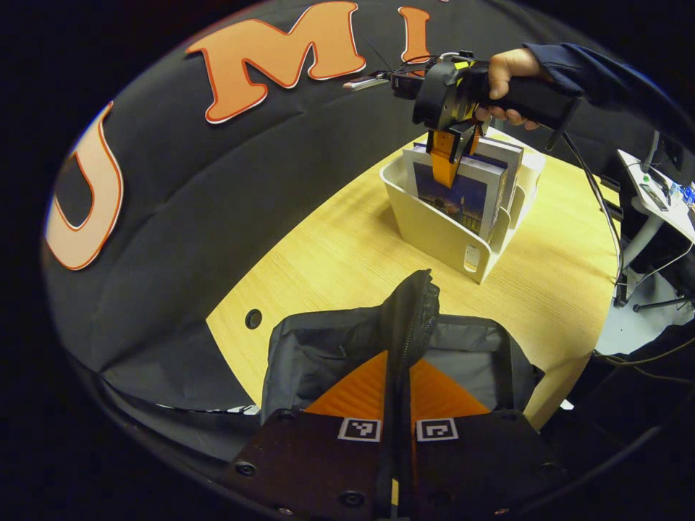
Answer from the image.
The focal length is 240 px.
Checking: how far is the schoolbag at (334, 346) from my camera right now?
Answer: 13.5 inches
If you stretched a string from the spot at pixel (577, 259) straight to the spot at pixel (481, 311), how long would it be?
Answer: 11.2 inches
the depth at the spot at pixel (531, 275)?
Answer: 13.8 inches
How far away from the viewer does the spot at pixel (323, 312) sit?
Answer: 16.0 inches
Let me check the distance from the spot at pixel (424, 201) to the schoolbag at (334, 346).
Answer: 12.3 inches
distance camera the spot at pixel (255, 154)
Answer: 15.7 inches
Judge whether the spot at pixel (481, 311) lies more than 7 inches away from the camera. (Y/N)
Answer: Y
